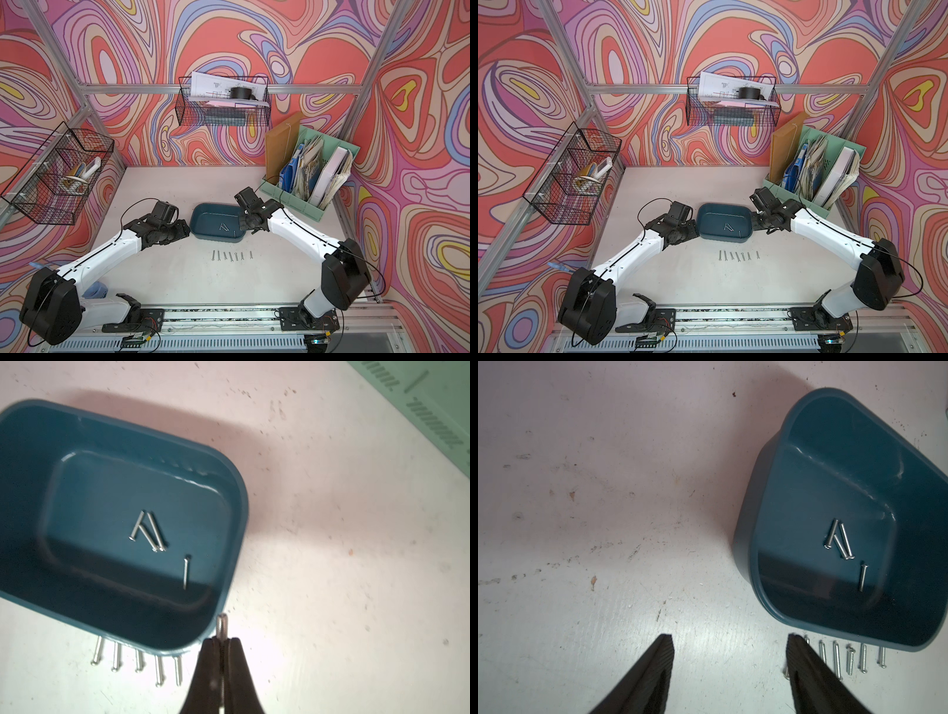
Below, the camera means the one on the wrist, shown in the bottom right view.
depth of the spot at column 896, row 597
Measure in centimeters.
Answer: 23.0 cm.
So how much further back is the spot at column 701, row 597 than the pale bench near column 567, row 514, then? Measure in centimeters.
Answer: 3.1 cm.
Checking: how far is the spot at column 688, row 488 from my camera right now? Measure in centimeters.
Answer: 17.5 cm.
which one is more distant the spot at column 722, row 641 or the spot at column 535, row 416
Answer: The spot at column 722, row 641.
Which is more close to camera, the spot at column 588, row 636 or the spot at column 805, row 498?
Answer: The spot at column 588, row 636.
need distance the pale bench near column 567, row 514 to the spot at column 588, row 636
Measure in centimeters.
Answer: 8.9 cm.
